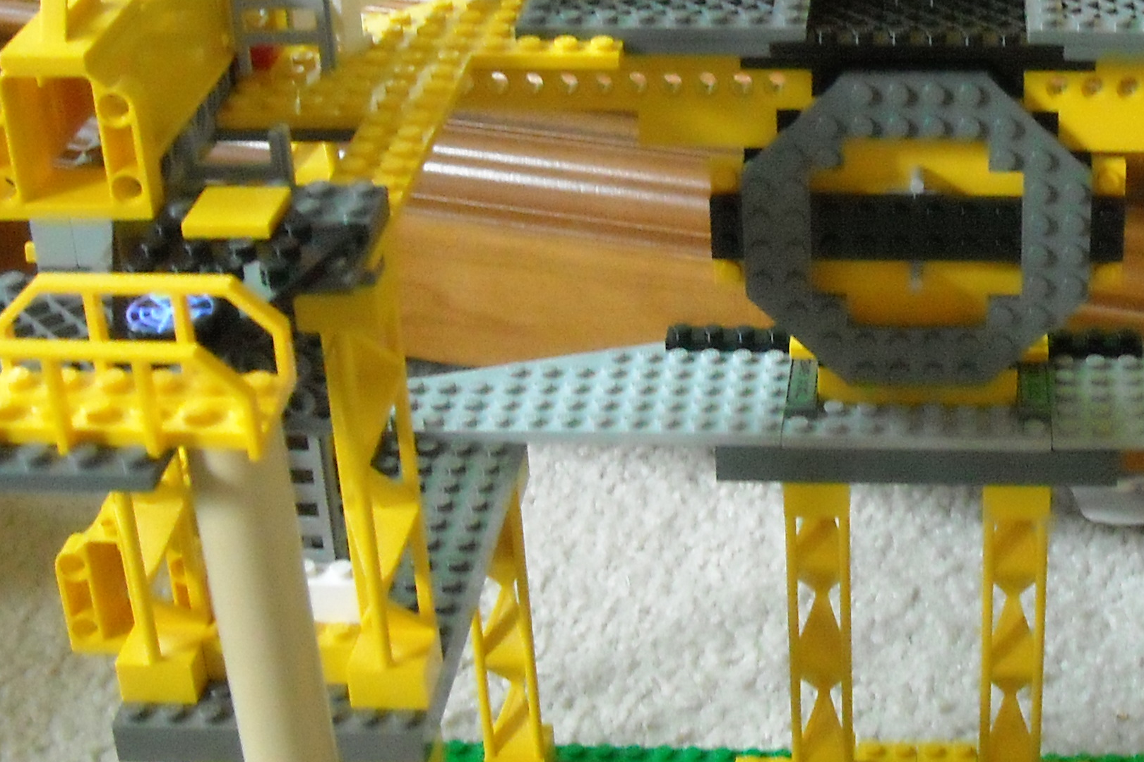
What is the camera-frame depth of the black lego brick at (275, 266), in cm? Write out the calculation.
Opposite edges: (117, 265), (380, 234)
True size parallel to the image plane ≈ 5.0 cm
Size in the image = √((380 - 117)² + (265 - 234)²) = 265 px
Focal length ≈ 2330 px
Depth = focal length · true size / size in the image = 2330 · 5.0 / 265 = 44.0 cm
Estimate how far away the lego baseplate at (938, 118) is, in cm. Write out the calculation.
Opposite edges: (741, 226), (1093, 226)
True size parallel to the image plane ≈ 8.0 cm
Size in the image = 1093 - 741 = 352 px
Depth = focal length · true size / size in the image = 2330 · 8.0 / 352 = 53.0 cm
